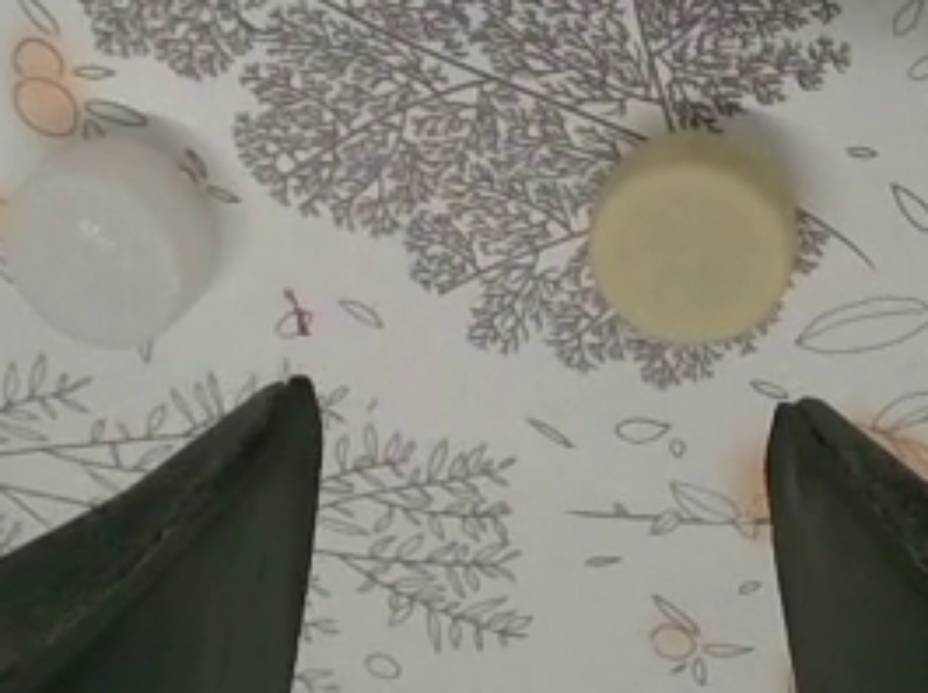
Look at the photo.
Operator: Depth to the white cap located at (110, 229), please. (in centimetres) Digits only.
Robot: 22.0
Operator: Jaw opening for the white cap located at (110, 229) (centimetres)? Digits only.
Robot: 3.2
